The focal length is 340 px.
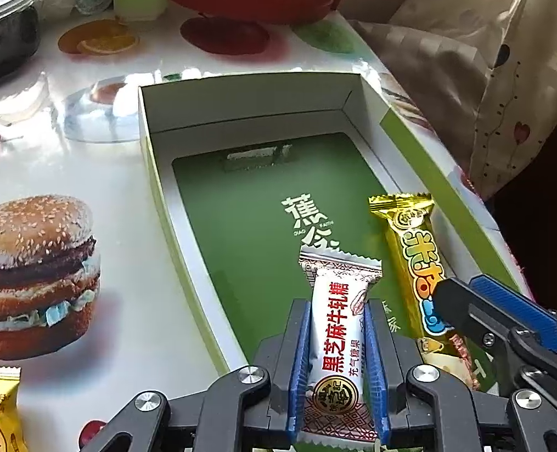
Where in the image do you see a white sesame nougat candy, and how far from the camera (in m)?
(339, 339), 0.104 m

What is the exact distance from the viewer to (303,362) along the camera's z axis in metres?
0.090

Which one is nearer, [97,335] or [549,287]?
[97,335]

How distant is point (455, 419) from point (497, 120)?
1.833 ft

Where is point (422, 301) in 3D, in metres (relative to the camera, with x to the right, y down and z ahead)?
(0.067, 0.036, 0.146)

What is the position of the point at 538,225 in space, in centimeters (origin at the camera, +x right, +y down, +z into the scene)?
(65.1, -0.1, 66.8)

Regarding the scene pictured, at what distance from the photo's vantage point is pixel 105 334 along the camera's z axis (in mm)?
126

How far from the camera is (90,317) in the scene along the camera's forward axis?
0.128 meters

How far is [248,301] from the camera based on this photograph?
14.8cm

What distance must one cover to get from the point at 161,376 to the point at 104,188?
9.8 cm

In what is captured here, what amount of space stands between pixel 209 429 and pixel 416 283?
123 millimetres

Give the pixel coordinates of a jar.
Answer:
[4,27]

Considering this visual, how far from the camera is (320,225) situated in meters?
0.179

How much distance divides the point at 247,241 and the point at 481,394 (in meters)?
0.123

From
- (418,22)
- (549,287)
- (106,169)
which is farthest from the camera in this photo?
(549,287)

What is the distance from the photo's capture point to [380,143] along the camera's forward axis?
0.214 meters

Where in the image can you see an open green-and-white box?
(161, 186)

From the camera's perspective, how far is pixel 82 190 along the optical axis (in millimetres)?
157

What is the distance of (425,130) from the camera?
0.260 metres

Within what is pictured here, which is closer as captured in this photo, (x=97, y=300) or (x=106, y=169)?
(x=97, y=300)
